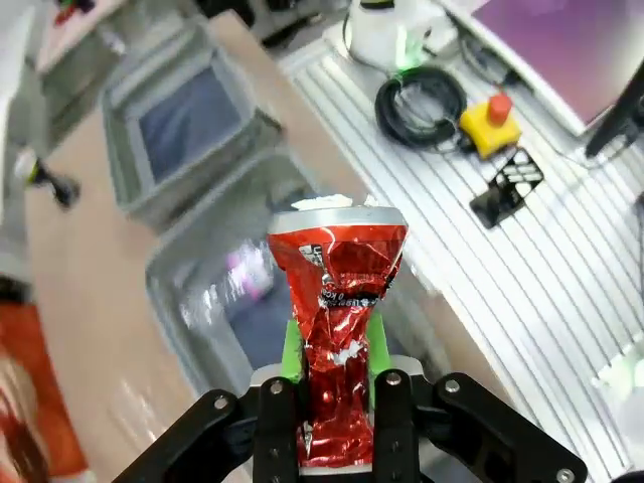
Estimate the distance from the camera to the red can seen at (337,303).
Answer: 11.9 centimetres
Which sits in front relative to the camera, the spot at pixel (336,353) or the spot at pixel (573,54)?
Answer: The spot at pixel (336,353)
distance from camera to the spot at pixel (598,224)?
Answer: 48.1 centimetres
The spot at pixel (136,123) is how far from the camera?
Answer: 55.8 centimetres
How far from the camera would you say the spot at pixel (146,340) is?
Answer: 45.3 centimetres
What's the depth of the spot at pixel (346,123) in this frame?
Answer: 62.2 centimetres
